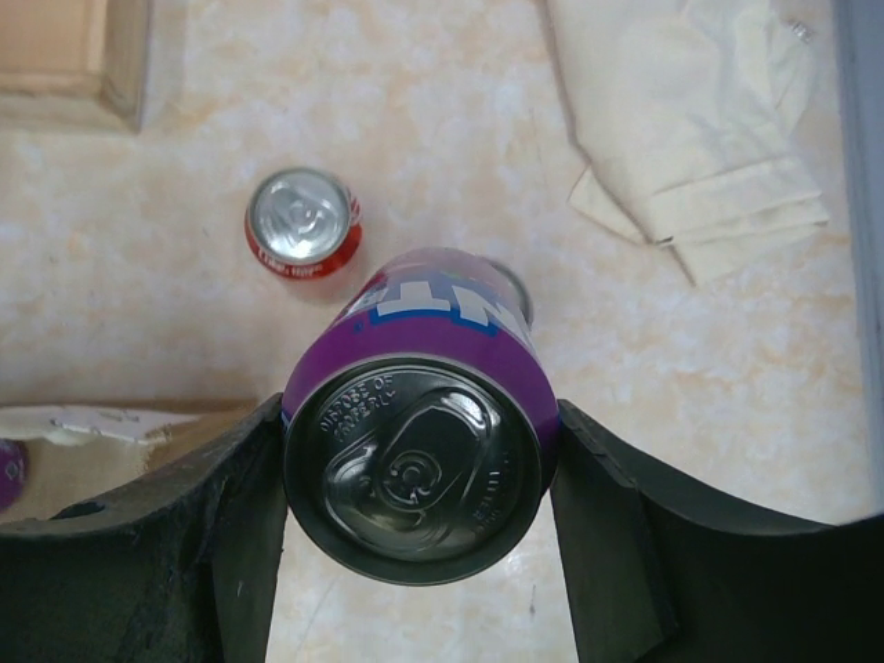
Work out which of the beige cloth near (688, 90) and the purple aluminium Fanta can near (421, 410) is closer to the camera.
A) the beige cloth B) the purple aluminium Fanta can
B) the purple aluminium Fanta can

Before the grasp: does the red can near (301, 214) fit within a 3 in grip aperture?
A) No B) Yes
B) Yes

How far from the camera would you say the red can near (301, 214) is?
A) 7 in B) 11 in C) 18 in
B) 11 in

